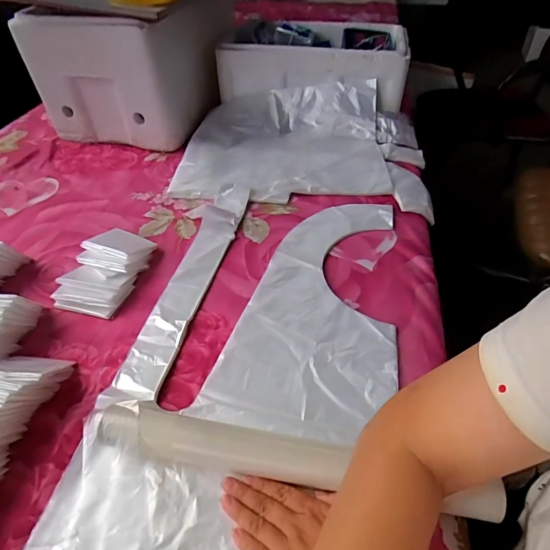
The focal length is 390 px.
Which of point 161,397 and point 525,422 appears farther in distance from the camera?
point 161,397

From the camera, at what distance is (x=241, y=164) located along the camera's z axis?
0.723 meters

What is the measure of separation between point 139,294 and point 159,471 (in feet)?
0.787

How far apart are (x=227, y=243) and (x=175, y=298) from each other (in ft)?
0.407

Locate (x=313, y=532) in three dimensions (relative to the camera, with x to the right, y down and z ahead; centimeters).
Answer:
(3.1, 20.5, 30.8)

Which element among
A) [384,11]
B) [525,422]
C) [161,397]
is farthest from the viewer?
[384,11]

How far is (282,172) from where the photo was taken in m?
0.695

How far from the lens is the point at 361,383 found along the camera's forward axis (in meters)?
0.426

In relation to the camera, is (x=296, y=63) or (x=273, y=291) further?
(x=296, y=63)

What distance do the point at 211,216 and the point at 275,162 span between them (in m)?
0.194

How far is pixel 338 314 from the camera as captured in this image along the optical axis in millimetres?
497

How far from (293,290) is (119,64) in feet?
1.653

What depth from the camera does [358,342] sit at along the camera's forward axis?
463 mm

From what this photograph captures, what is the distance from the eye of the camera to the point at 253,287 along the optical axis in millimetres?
538

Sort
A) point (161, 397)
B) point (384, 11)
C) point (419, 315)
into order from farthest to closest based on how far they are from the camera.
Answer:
point (384, 11) → point (419, 315) → point (161, 397)

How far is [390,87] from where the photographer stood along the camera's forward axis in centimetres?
79.8

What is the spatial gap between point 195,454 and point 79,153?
0.675 metres

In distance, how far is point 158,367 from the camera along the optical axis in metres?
0.443

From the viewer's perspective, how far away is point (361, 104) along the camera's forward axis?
794mm

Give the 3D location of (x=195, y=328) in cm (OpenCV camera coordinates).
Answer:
(-10.0, 6.7, 48.7)

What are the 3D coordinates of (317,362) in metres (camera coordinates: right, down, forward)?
(0.049, 0.101, 0.447)

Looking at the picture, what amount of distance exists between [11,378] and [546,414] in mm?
447

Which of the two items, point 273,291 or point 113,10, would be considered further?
point 113,10
